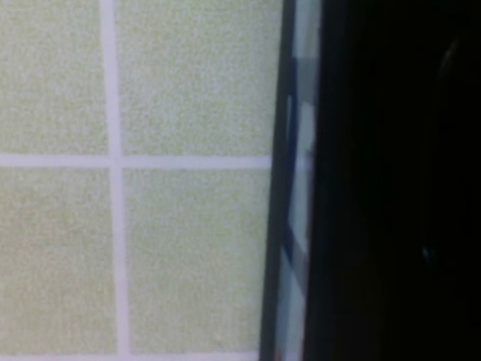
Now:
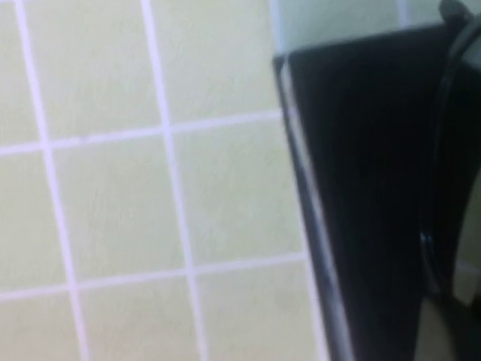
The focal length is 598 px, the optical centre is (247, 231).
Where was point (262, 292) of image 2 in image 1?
[220, 209]
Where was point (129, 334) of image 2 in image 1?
[11, 244]
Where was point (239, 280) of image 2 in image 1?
[187, 186]
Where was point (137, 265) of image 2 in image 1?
[32, 141]
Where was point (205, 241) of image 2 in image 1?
[143, 120]
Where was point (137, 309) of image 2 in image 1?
[26, 209]
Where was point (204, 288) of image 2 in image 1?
[133, 191]
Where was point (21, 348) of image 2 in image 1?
out of view
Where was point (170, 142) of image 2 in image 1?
out of view
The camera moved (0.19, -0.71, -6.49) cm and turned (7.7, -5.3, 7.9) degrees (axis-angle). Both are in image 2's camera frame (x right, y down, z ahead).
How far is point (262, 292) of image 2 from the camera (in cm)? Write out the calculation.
In image 1: (220, 209)
Lens distortion: small
With the camera's turn undone = (220, 209) rotated by (-7.7, 5.3, -7.9) degrees = (278, 289)
Shift in x = 278 - 262 = 16 px
Pixels from centre = 278 - 247 = 31 px
Depth = (focal length * move right - pixels from centre * move ahead) / shift = (598 * 0.19 - 31 * (-6.49)) / 16 = (113.62 - (-201.19)) / 16 = 314.81 / 16 = 19.7 cm
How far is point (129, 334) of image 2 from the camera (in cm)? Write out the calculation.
In image 1: (11, 244)
Lens distortion: small
With the camera's turn undone = (11, 244) rotated by (-7.7, 5.3, -7.9) degrees = (79, 352)
Shift in x = 79 - 129 = -50 px
Pixels from centre = 79 - 247 = -168 px
Depth = (focal length * move right - pixels from centre * move ahead) / shift = (598 * 0.19 - (-168) * (-6.49)) / (-50) = (113.62 - 1090.32) / (-50) = -976.7 / (-50) = 19.5 cm
